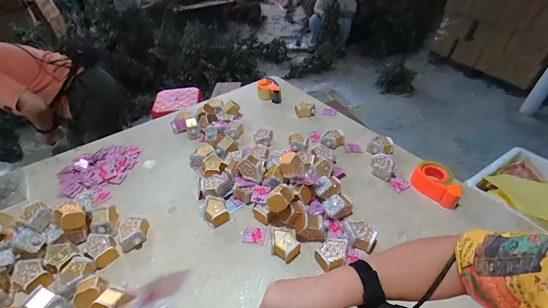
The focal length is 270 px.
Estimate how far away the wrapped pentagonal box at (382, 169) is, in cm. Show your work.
Edges: (384, 153), (384, 181)
Physical size ≈ 9.1 cm
Apparent size = 181 − 153 = 28 px
Distance from the camera = focal length × physical size ÷ apparent size = 270 × 9.1 ÷ 28 = 87.8 cm
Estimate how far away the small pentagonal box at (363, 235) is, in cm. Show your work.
Edges: (364, 221), (364, 251)
Physical size ≈ 7.8 cm
Apparent size = 251 − 221 = 30 px
Distance from the camera = focal length × physical size ÷ apparent size = 270 × 7.8 ÷ 30 = 70.2 cm
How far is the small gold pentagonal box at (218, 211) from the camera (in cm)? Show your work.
Edges: (215, 196), (215, 227)
Physical size ≈ 8.8 cm
Apparent size = 227 − 196 = 31 px
Distance from the camera = focal length × physical size ÷ apparent size = 270 × 8.8 ÷ 31 = 76.6 cm
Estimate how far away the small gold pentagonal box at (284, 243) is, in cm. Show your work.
Edges: (287, 227), (287, 263)
Physical size ≈ 9.2 cm
Apparent size = 263 − 227 = 36 px
Distance from the camera = focal length × physical size ÷ apparent size = 270 × 9.2 ÷ 36 = 69.0 cm
